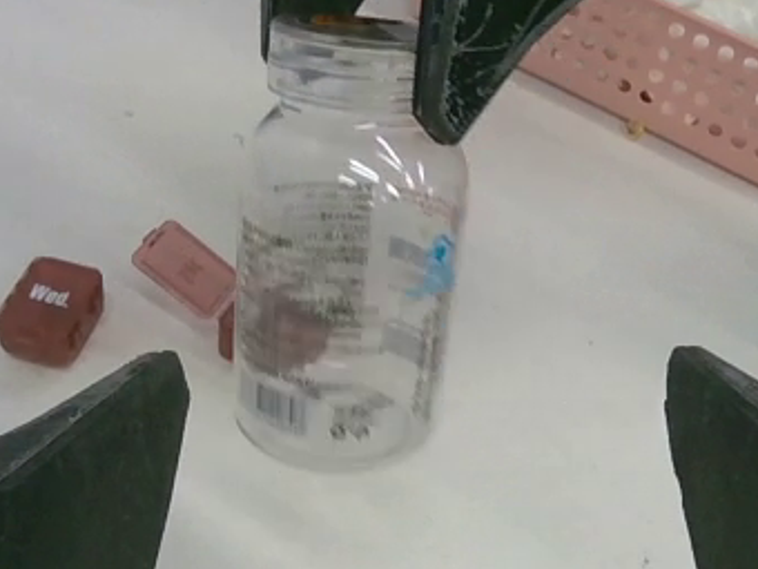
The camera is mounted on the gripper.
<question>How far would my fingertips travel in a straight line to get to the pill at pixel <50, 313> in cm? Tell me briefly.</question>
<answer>Close to 22.2 centimeters.</answer>
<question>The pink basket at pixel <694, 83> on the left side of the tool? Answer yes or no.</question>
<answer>no</answer>
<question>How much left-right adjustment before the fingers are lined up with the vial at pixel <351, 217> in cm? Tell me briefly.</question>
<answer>Probably 1.4 centimeters to the left.</answer>
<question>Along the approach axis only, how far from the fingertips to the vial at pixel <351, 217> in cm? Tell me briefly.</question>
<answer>The vial at pixel <351, 217>: 3.2 centimeters.</answer>
